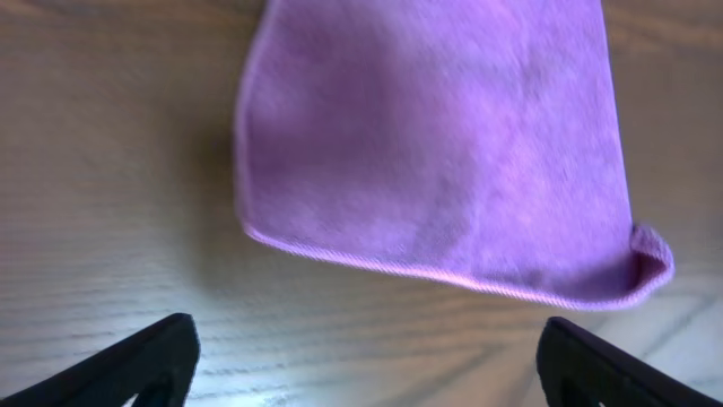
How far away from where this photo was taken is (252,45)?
17.6cm

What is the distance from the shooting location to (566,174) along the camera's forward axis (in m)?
0.211

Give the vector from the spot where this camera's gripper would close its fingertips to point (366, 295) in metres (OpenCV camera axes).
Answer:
(0.002, 0.014, 0.095)

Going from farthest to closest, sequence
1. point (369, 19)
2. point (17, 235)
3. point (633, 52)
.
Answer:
point (633, 52)
point (369, 19)
point (17, 235)

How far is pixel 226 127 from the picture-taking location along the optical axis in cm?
17.1

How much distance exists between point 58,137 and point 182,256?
0.070m

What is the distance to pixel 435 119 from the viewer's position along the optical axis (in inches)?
7.77

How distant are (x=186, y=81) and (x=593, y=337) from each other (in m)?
0.179

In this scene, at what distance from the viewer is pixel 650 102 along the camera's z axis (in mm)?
256

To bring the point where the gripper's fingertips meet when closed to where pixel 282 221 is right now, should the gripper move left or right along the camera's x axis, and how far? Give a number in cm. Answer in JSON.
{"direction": "left", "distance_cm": 3.7}

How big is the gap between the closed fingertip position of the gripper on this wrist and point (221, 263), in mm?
99

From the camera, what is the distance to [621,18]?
0.250 meters

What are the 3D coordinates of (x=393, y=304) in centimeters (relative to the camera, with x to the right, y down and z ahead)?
(1.6, 5.3, 19.4)

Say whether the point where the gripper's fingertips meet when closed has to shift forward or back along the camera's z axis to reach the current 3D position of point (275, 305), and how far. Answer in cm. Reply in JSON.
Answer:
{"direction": "forward", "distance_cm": 8.1}

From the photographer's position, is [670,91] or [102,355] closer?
[102,355]

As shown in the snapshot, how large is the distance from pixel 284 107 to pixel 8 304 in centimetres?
13.8

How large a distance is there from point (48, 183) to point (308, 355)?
0.446ft

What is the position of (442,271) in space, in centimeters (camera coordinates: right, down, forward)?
(4.1, 3.5, 19.1)

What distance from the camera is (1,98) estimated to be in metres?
0.146

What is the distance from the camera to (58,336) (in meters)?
0.150

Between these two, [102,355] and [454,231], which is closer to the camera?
[102,355]

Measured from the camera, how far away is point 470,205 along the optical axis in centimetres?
20.4

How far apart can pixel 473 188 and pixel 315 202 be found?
3.48 inches

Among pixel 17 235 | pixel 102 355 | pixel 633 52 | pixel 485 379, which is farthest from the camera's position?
pixel 633 52

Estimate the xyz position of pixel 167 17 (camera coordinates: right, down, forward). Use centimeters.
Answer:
(-8.9, -8.5, 16.5)

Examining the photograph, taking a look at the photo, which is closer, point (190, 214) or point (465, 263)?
point (190, 214)

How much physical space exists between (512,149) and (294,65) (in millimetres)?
125
